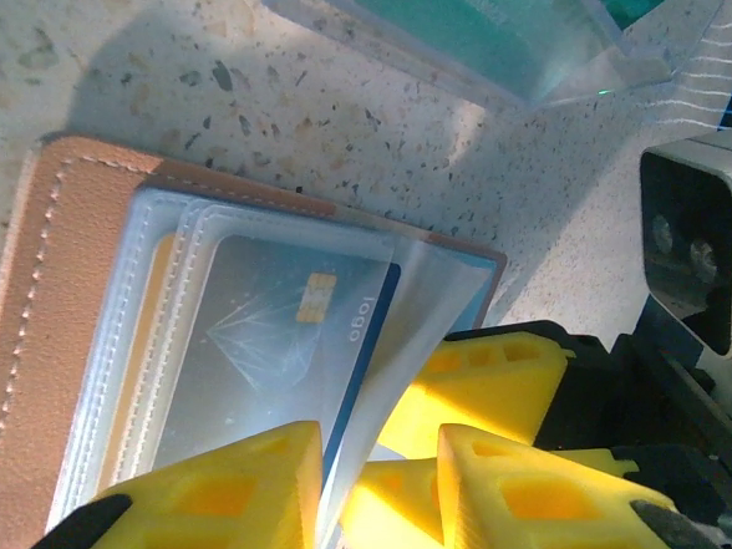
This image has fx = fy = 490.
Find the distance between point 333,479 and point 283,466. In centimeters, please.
5.6 centimeters.
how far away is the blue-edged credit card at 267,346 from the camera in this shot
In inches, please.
3.8 inches.
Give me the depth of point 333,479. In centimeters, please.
12.3 centimeters.
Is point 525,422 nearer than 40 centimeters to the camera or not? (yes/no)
Yes.
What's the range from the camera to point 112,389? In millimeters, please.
82 millimeters.
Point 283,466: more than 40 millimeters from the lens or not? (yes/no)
Yes.
